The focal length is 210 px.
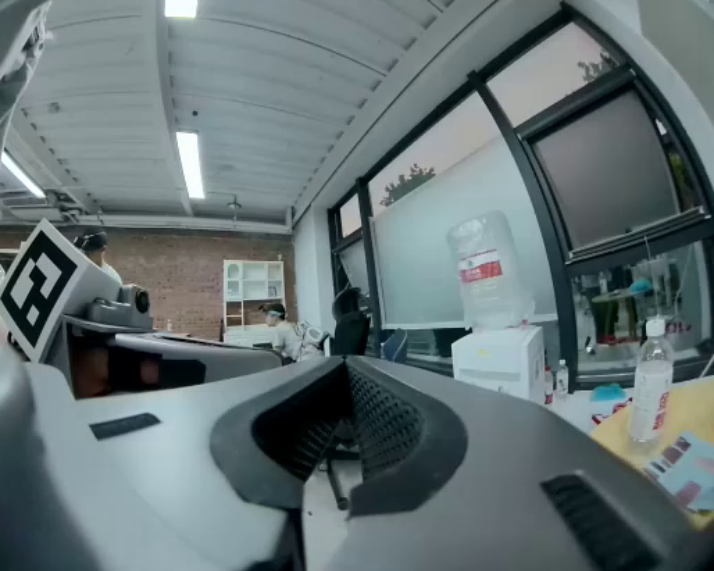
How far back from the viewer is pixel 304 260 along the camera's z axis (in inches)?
131.59

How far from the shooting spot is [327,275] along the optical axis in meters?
3.065

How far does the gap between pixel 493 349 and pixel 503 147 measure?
4.136ft

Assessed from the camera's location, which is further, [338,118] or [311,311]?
[311,311]

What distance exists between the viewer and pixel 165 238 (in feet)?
8.777

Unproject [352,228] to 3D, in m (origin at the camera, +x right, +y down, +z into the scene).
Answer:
(-0.066, -0.789, 2.838)

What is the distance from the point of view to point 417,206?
1.784 meters

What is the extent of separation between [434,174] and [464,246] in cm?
116.3

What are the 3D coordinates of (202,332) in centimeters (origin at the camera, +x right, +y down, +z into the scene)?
(-241.1, 80.8, 285.7)

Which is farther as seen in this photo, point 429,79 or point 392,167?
point 392,167

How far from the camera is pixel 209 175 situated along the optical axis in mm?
2147

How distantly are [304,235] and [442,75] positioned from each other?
282.4 centimetres

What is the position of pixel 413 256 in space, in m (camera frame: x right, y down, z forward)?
(0.521, -0.263, 1.893)

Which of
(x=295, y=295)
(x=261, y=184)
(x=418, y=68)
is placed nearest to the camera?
(x=418, y=68)

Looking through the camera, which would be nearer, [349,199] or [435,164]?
[435,164]

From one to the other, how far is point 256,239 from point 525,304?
376.9 centimetres

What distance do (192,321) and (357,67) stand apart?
12.748ft

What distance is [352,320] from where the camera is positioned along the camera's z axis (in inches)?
37.78

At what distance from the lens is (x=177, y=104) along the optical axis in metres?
1.066

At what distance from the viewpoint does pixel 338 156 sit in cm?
213.4

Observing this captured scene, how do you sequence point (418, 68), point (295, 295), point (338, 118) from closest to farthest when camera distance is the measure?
point (418, 68) → point (338, 118) → point (295, 295)

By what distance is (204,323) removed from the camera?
9.488ft

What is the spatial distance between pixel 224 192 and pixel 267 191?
0.659 metres
